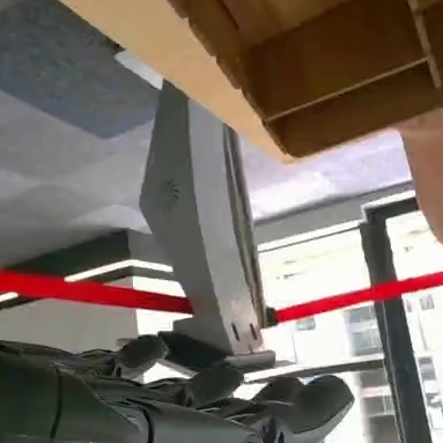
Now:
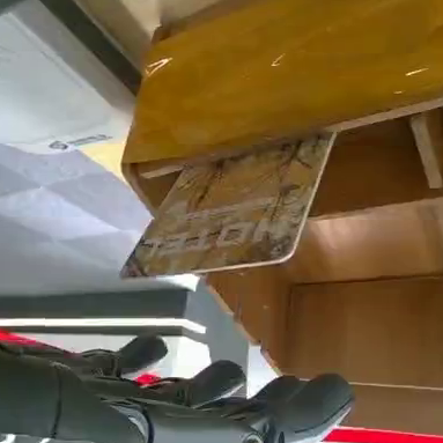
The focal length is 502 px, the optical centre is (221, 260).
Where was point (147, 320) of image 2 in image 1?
[96, 270]
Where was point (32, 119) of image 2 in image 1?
out of view
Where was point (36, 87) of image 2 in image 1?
out of view
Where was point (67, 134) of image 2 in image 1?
out of view
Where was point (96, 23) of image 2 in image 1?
out of view
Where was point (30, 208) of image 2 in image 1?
out of view
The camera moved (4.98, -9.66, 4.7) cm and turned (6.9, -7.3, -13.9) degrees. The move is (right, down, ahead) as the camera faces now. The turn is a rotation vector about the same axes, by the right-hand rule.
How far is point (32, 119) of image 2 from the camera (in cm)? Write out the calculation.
Same point in image 1: out of view, so can't triangulate
Estimated depth ≈ 23.0 cm
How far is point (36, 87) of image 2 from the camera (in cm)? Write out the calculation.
Same point in image 1: out of view, so can't triangulate
Estimated depth ≈ 20.7 cm
